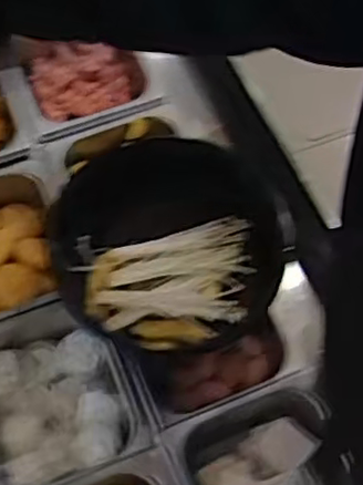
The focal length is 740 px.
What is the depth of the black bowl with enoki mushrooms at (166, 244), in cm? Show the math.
Endpoints: (49, 244), (284, 244)
Actual size ≈ 22.5 cm
Apparent size = 284 − 49 = 235 px
Depth = focal length × actual size / apparent size = 740 × 22.5 / 235 = 70.9 cm
